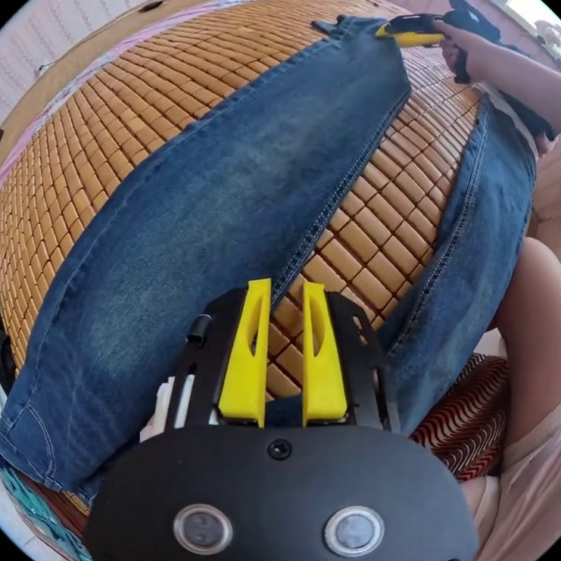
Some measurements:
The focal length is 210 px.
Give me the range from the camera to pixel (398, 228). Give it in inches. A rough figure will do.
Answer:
8 inches
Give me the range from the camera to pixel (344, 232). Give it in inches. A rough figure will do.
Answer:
8 inches
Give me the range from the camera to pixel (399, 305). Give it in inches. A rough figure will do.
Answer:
7 inches
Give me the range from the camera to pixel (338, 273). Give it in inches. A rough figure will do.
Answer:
7 inches
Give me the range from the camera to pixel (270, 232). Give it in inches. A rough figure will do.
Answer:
7 inches
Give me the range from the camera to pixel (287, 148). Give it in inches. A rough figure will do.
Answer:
8 inches
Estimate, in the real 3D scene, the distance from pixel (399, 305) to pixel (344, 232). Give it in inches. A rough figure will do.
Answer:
3 inches
